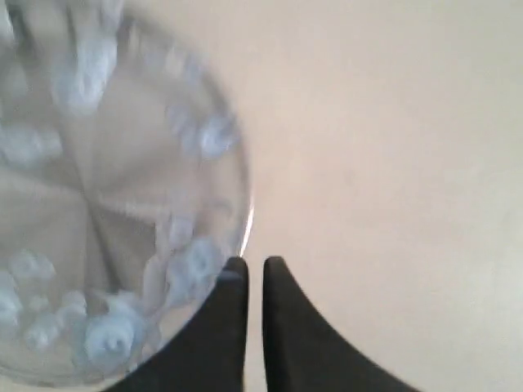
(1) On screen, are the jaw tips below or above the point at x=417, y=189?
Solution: below
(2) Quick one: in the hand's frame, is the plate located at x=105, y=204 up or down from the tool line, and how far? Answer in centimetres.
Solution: 2.9cm down
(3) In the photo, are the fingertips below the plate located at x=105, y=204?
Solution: yes
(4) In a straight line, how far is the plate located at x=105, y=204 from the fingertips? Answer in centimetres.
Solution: 16.0cm
